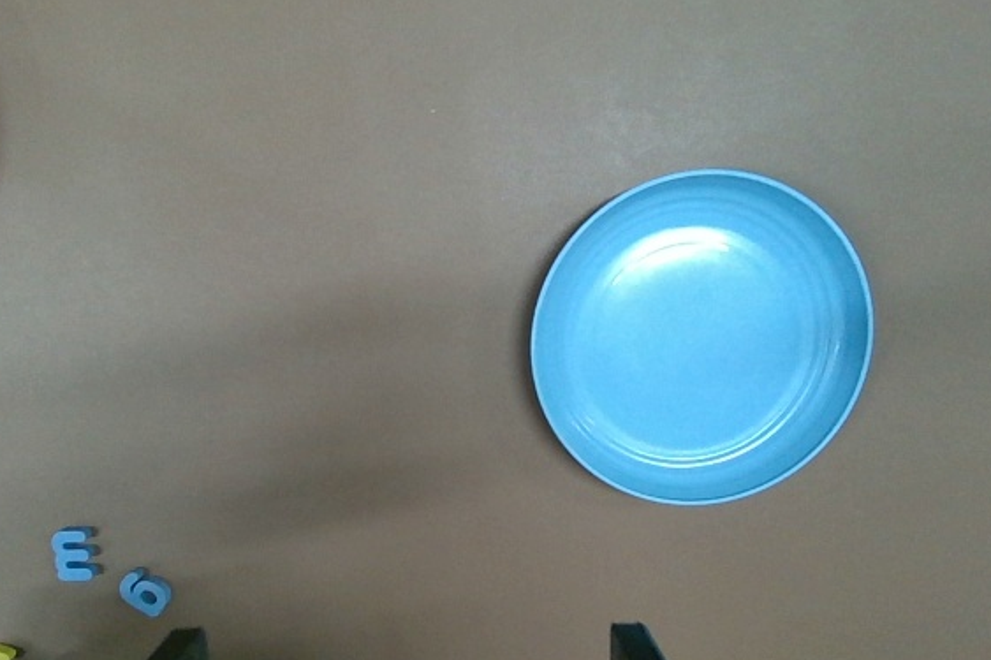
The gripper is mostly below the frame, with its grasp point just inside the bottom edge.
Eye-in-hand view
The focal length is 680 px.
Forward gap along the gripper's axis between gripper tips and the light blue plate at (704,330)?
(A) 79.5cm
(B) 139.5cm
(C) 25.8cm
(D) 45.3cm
C
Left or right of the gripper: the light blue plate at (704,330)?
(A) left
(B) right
B
